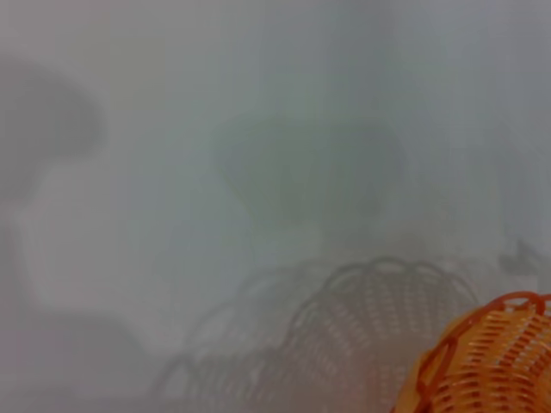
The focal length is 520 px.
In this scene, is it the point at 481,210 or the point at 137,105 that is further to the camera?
the point at 481,210

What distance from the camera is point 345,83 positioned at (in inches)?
11.12

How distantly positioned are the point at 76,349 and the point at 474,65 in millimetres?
311

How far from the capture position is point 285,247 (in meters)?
0.238

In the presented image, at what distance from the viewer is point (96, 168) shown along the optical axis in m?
0.194

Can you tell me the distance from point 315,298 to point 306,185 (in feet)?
0.178

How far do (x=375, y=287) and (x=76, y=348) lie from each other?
149 millimetres

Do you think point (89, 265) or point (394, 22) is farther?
point (394, 22)

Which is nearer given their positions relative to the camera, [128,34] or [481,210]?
[128,34]

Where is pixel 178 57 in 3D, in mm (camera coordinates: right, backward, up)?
(-39, -225, 65)

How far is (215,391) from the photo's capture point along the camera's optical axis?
0.675 ft

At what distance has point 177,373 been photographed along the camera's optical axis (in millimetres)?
198

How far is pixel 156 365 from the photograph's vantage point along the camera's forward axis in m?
0.194

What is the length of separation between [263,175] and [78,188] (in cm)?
8.3

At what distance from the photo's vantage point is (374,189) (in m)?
0.281

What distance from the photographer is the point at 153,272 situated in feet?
0.653

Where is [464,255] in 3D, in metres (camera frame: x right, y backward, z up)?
(0.117, -0.317, -0.028)
